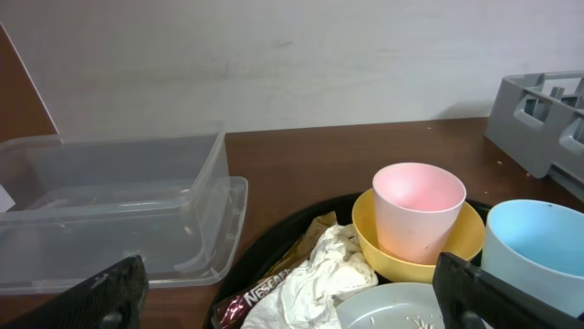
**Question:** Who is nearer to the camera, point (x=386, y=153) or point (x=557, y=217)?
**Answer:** point (x=557, y=217)

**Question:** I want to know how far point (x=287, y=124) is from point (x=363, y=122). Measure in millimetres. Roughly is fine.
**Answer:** approx. 157 mm

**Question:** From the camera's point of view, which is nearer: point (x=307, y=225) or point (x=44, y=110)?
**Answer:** point (x=307, y=225)

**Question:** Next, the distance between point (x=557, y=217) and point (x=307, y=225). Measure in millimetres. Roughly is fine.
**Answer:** approx. 222 mm

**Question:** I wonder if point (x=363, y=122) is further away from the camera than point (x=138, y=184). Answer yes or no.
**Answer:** yes

